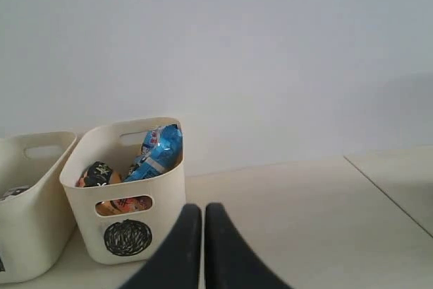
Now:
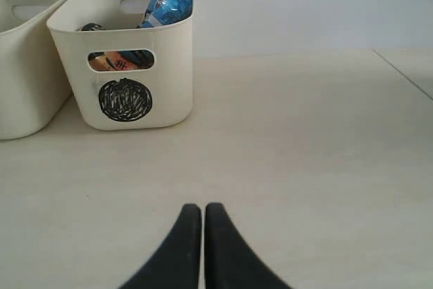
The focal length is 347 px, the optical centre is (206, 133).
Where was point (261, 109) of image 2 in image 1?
[250, 229]
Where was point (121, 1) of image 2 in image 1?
[120, 136]
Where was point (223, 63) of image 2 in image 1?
[213, 179]
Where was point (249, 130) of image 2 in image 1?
hidden
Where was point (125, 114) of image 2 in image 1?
[128, 249]
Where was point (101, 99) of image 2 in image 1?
[106, 239]
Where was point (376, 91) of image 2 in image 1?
[351, 202]
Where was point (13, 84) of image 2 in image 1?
[29, 234]
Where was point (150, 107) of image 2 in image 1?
[150, 241]
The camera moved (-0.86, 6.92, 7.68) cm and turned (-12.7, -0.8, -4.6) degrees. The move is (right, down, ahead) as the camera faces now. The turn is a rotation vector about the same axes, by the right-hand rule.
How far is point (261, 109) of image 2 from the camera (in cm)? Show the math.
Same point in image 1: (250, 229)
Lens distortion: small
Without the rotation = (250, 229) rotated by (12.7, 0.8, 4.6) degrees = (249, 153)
Disparity in y = 153 - 109 = 44 px
Pixels from centre = 153 - 133 = 20 px
Depth = (focal length * move down - pixels from centre * move ahead) / disparity = (347 * 6.92 - 20 * 7.68) / 44 = (2401.24 - 153.6) / 44 = 2247.64 / 44 = 51.1 cm
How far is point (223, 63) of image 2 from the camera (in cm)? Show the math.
Same point in image 1: (213, 179)
Lens distortion: small
Without the rotation = (213, 179) rotated by (12.7, 0.8, 4.6) degrees = (217, 102)
Disparity in y = 102 - 63 = 39 px
Pixels from centre = 102 - 133 = -31 px
Depth = (focal length * move down - pixels from centre * move ahead) / disparity = (347 * 6.92 - (-31) * 7.68) / 39 = (2401.24 - (-238.08)) / 39 = 2639.32 / 39 = 67.7 cm
